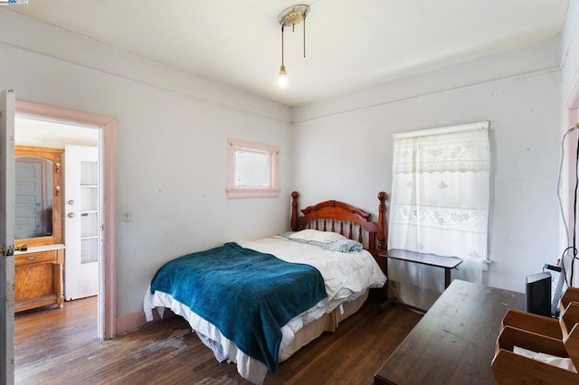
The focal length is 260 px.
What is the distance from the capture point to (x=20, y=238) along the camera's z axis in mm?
3068

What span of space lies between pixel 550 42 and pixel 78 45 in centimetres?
411

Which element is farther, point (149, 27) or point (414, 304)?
point (414, 304)

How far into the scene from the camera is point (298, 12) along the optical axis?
6.33 feet

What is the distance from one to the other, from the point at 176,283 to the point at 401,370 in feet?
7.06

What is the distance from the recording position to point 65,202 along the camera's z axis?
10.8 feet

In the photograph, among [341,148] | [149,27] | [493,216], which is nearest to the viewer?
[149,27]

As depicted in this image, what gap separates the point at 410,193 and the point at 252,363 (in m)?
2.35

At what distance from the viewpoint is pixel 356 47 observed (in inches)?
95.5

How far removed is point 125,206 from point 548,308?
3.12 m

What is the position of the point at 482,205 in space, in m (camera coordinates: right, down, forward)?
(1.89, 0.13, 2.53)

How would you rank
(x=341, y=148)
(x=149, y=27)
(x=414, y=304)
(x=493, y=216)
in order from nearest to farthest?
(x=149, y=27), (x=493, y=216), (x=414, y=304), (x=341, y=148)

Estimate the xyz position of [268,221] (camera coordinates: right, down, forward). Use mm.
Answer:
(-324, 448, 3949)

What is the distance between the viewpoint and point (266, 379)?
1926mm

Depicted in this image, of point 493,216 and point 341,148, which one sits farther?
point 341,148

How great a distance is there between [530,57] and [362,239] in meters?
2.48

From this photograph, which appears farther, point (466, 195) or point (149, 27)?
point (466, 195)

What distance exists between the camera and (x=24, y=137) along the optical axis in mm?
3119

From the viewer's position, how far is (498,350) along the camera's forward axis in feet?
2.41

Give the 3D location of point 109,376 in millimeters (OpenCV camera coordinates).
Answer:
(-1355, 1383, 1947)

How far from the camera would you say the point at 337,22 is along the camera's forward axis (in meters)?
2.06

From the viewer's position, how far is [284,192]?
165 inches

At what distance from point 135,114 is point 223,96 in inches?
43.5
